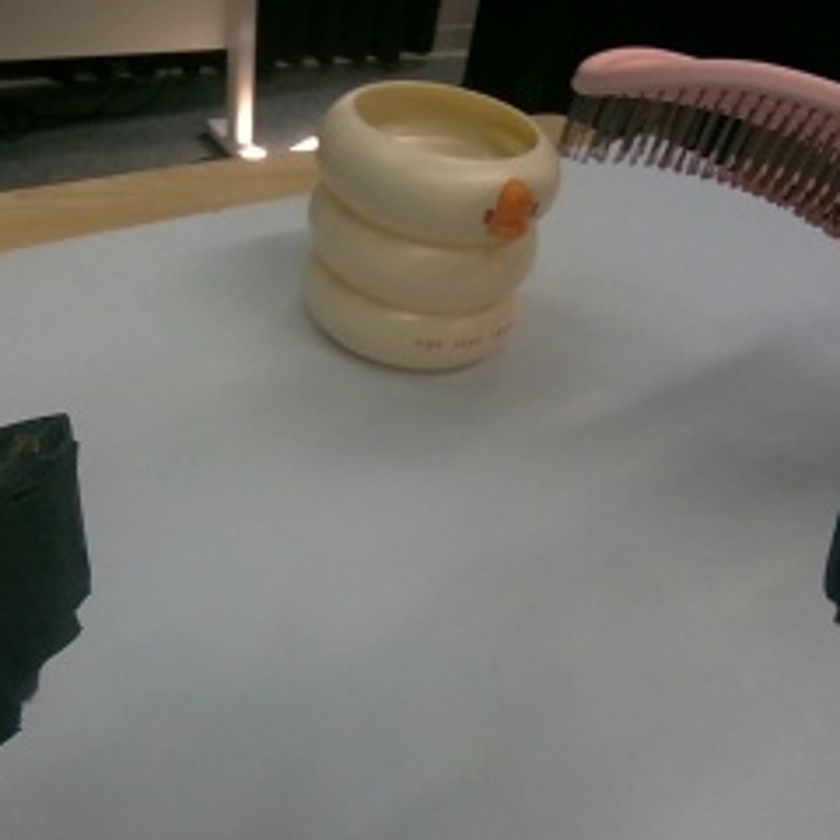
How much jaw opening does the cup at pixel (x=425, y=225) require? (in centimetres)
9.8 centimetres
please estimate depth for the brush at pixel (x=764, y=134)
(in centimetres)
22.1 centimetres
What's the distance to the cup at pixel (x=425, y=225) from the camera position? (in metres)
0.290 metres
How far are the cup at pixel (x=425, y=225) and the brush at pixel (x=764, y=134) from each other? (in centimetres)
11.8 centimetres
